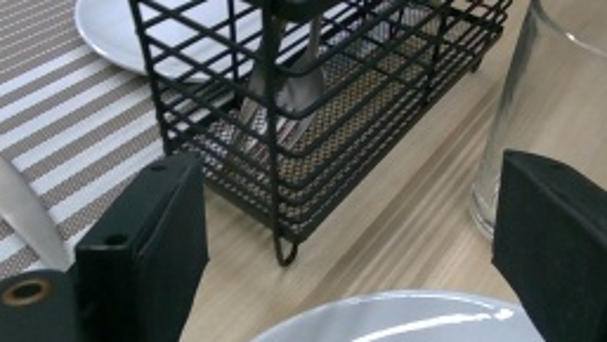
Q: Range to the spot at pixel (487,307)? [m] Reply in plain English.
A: About 0.188 metres.
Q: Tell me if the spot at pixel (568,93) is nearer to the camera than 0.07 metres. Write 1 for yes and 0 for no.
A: 0
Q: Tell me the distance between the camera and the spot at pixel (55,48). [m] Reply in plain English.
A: About 0.344 metres from the camera.
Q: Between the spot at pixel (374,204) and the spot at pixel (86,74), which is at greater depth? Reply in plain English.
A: The spot at pixel (86,74), it's more distant.
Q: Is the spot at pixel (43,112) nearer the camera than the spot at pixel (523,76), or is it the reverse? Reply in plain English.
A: It's the spot at pixel (523,76).
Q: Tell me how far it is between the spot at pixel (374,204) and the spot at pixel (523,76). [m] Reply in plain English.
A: They're about 0.098 metres apart.
